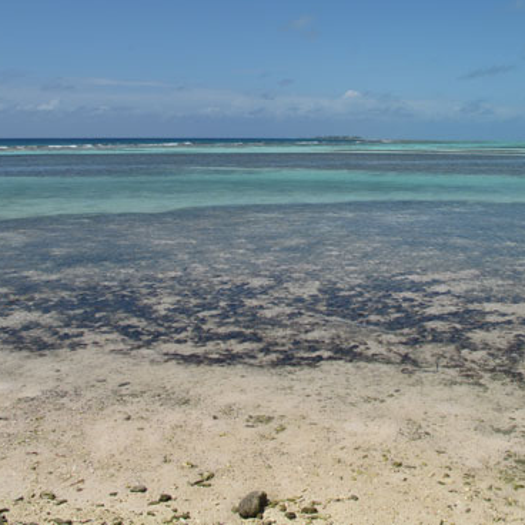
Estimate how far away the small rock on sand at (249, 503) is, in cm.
280.9
